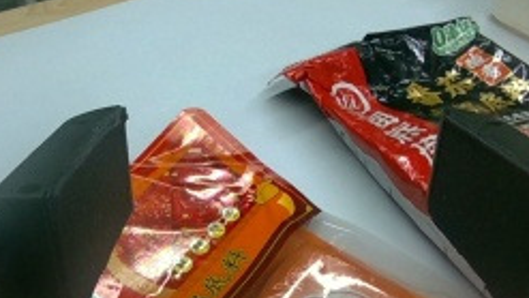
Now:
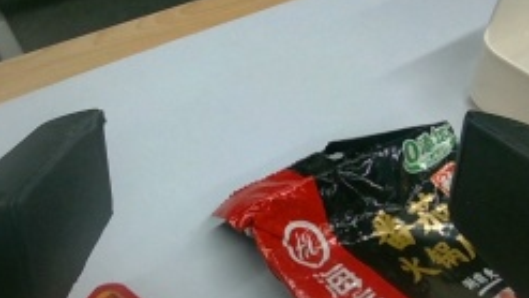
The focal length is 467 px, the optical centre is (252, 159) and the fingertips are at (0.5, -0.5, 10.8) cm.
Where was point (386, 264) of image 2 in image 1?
[419, 112]
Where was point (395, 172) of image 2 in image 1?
[424, 53]
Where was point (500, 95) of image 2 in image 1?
[519, 3]
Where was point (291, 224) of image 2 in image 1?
[336, 84]
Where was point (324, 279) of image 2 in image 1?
[367, 119]
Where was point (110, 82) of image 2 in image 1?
[152, 7]
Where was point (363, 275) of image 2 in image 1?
[399, 116]
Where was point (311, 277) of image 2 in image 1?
[356, 117]
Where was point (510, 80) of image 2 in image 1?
out of view
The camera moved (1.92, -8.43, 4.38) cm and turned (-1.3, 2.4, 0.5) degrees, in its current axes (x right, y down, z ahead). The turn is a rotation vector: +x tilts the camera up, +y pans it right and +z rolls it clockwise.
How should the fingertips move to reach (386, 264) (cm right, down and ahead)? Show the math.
Same point in image 1: (419, 112)
Lens distortion: small
Without the rotation = (419, 112) rotated by (1.3, -2.4, -0.5) degrees = (397, 101)
Shift in y = 101 − 264 = -163 px
Pixels from centre = 101 − 159 = -58 px
Depth = (focal length × move down − pixels from centre × move ahead) ÷ shift = (467 × (-8.43) − (-58) × 4.38) ÷ (-163) = (-3936.81 − (-254.04)) ÷ (-163) = -3682.77 ÷ (-163) = 22.6 cm
Right of the camera = (x − centre x) × depth ÷ focal length = (386 − 252) × 22.6 ÷ 467 = 6.5 cm
Down from the camera = (y − centre y) × depth ÷ focal length = (264 − 159) × 22.6 ÷ 467 = 5.1 cm
From the fingertips = (right, down, depth) − fingertips = (6.5, 5.1, 22.6) − (0.5, -0.5, 10.8) = (6.0, 5.6, 11.8) cm
Would the fingertips close on that exact spot? no
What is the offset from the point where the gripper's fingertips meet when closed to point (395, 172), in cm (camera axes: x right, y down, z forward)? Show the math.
Same point in image 1: (424, 53)
Lens distortion: small
Without the rotation = (424, 53) rotated by (1.3, -2.4, -0.5) degrees = (402, 42)
Shift in y = 42 − 172 = -130 px
Pixels from centre = 42 − 159 = -117 px
Depth = (focal length × move down − pixels from centre × move ahead) ÷ shift = (467 × (-8.43) − (-117) × 4.38) ÷ (-130) = (-3936.81 − (-512.46)) ÷ (-130) = -3424.35 ÷ (-130) = 26.3 cm
Right of the camera = (x − centre x) × depth ÷ focal length = (395 − 252) × 26.3 ÷ 467 = 8.1 cm
Down from the camera = (y − centre y) × depth ÷ focal length = (172 − 159) × 26.3 ÷ 467 = 0.7 cm
From the fingertips = (right, down, depth) − fingertips = (8.1, 0.7, 26.3) − (0.5, -0.5, 10.8) = (7.6, 1.2, 15.5) cm
Would the fingertips close on that exact spot? no
